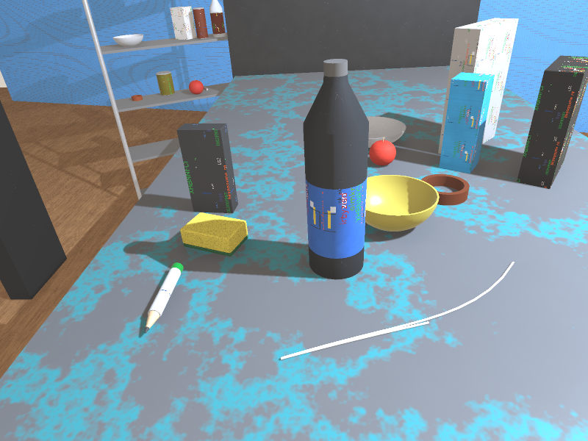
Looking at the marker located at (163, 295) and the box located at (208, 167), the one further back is the box.
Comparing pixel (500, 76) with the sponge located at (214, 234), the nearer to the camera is the sponge located at (214, 234).
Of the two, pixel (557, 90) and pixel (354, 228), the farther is pixel (557, 90).
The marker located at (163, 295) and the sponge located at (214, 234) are 14.2 centimeters apart.
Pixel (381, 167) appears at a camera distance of 97.4 centimeters.
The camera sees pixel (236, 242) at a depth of 70.6 centimeters.
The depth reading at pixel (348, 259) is 61.4 centimeters.
